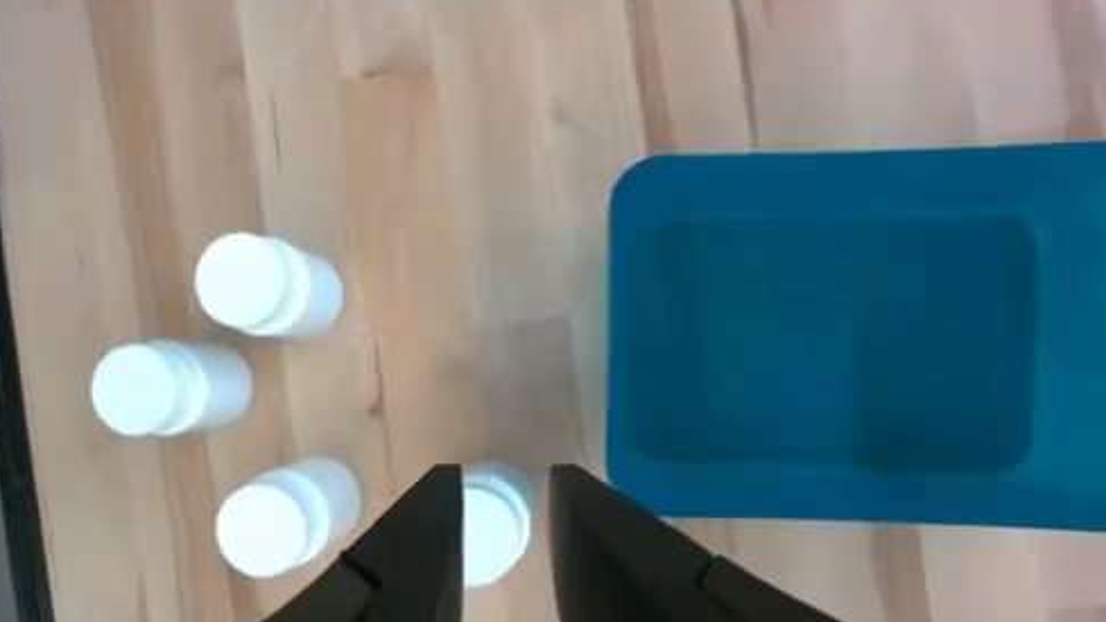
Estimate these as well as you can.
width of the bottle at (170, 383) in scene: 38 mm.
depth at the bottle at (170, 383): 280 mm.
